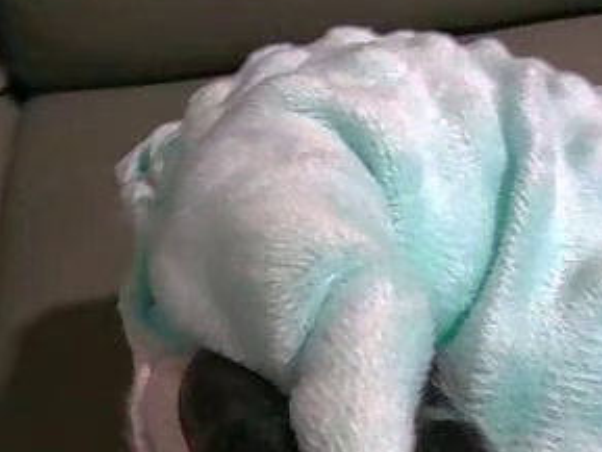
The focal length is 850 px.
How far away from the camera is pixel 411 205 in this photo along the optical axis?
0.11 metres

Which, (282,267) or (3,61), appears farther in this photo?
(3,61)

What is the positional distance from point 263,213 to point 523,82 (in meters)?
0.07

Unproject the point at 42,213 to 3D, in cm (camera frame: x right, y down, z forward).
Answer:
(-13.5, -0.6, 44.1)

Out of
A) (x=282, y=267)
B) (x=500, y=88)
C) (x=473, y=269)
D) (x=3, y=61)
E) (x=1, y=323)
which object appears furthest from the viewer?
(x=3, y=61)

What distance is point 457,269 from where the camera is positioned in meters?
0.11

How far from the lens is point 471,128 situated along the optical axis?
0.413 feet

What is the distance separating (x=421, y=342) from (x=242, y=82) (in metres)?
0.07

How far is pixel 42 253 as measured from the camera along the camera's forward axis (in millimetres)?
422

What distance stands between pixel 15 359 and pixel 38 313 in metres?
0.03

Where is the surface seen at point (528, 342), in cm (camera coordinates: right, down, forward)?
(2.8, 1.4, 10.3)

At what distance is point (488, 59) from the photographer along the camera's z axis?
14.8 centimetres

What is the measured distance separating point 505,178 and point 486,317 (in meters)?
0.03

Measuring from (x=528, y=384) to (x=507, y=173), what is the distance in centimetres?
3.5

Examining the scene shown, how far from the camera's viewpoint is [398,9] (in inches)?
18.28

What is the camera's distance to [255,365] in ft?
0.26

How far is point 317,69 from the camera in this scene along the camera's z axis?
0.411ft

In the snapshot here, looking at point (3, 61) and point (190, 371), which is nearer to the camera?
point (190, 371)

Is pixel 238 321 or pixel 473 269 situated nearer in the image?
pixel 238 321

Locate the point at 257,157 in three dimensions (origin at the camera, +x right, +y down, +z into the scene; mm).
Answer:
(-5, -8, 106)

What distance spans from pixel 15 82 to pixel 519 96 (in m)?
0.43

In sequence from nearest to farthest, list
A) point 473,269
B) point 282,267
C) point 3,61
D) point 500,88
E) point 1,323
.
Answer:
point 282,267
point 473,269
point 500,88
point 1,323
point 3,61

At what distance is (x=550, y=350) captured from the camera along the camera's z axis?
0.10m
